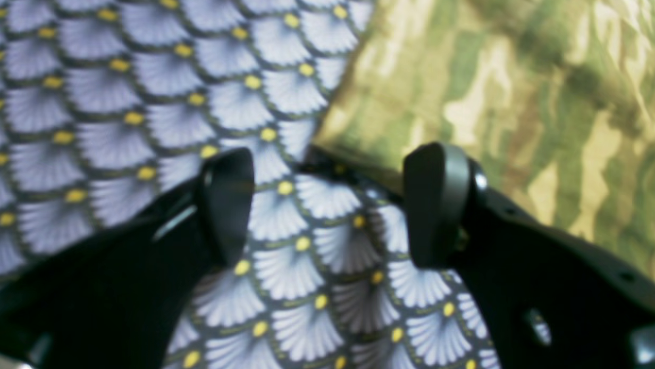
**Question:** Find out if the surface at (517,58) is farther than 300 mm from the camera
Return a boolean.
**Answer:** false

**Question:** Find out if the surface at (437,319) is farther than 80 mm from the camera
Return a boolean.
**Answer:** true

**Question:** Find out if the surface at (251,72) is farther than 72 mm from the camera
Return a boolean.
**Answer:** true

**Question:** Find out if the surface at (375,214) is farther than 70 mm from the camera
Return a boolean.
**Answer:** true

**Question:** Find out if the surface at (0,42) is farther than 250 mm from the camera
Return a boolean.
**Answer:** false

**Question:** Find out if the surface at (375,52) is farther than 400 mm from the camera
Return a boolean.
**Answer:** false

